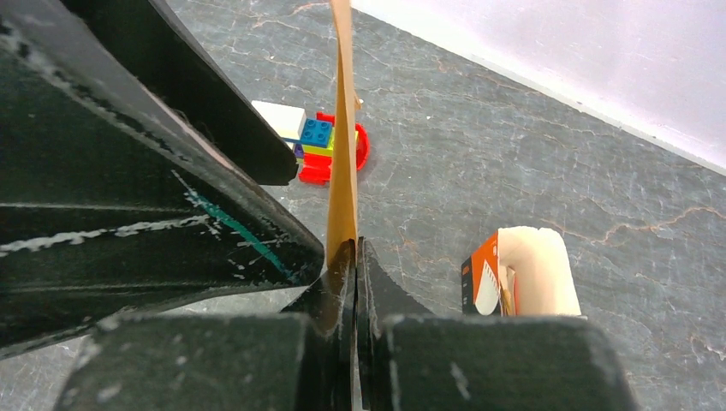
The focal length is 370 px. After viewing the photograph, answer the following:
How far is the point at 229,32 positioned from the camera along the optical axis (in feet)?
1.902

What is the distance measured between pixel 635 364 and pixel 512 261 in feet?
0.692

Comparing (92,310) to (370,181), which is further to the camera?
(370,181)

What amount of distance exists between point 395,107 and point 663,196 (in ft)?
1.194

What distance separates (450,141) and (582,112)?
0.195 meters

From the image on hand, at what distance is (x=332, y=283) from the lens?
0.099 metres

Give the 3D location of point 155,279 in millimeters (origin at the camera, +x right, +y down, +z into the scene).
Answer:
(-48, 17, 86)

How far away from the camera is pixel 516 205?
46.5 cm

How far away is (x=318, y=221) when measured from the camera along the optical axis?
1.512 ft

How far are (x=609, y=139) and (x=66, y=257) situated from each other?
23.24 inches

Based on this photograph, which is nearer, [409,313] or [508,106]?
[409,313]

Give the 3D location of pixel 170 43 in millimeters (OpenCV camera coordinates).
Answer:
(-58, -50, 112)

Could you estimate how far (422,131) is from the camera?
50.7 cm

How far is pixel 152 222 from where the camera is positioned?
77 millimetres

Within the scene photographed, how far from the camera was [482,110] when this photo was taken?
51.8 centimetres

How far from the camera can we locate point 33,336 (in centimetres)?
7.2

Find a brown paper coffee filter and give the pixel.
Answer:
(343, 145)

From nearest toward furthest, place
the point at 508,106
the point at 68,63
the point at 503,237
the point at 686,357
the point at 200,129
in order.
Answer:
1. the point at 68,63
2. the point at 200,129
3. the point at 503,237
4. the point at 686,357
5. the point at 508,106
